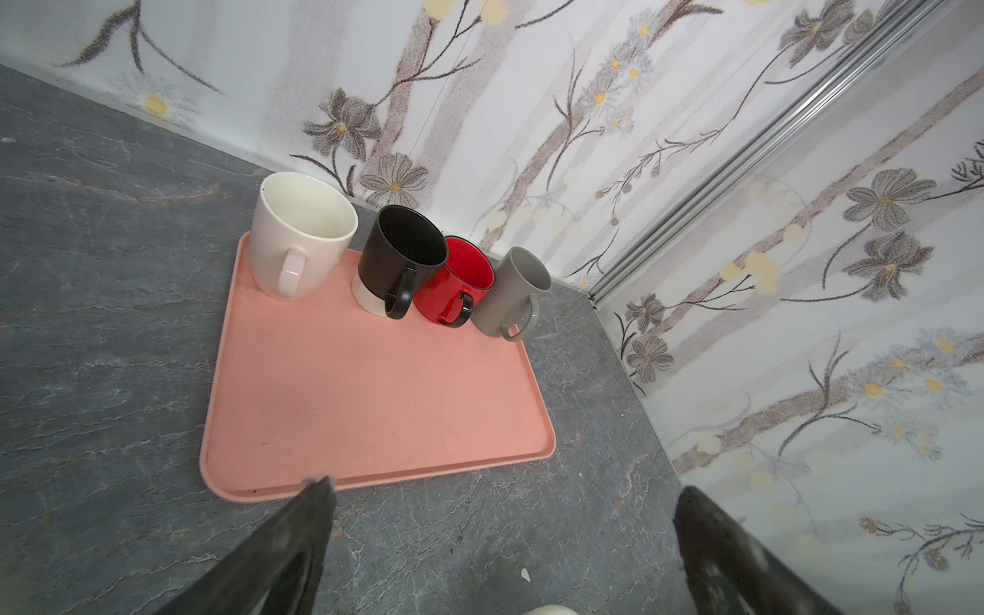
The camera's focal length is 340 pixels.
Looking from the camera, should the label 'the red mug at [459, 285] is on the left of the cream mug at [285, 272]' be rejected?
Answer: yes
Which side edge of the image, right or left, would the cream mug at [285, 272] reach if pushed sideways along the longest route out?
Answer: right
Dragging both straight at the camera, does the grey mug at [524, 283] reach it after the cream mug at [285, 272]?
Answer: yes
